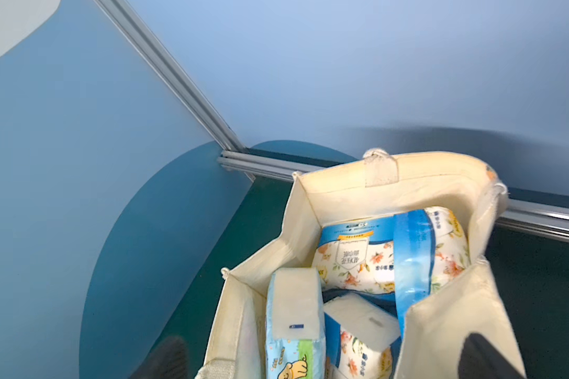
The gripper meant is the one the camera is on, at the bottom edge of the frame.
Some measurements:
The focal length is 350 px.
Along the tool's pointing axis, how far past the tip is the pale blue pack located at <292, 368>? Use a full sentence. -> Along where the gripper points, the separation between its tips and the pale blue pack located at <292, 368> is 0.161 m.
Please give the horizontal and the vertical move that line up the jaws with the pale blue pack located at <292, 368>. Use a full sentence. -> To face the pale blue pack located at <292, 368> head-on, the hand should translate 0.024 m left and 0.236 m down.
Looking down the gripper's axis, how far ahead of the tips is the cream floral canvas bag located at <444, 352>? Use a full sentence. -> The remaining forward travel before the fingers are even with the cream floral canvas bag located at <444, 352> is 0.126 m.
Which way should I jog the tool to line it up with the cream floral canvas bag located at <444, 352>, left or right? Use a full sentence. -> Relative to the end effector, the cream floral canvas bag located at <444, 352> falls on the right.
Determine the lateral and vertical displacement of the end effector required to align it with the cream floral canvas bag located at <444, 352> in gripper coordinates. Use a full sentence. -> The alignment correction needed for the cream floral canvas bag located at <444, 352> in gripper coordinates is 0.102 m right and 0.166 m down.
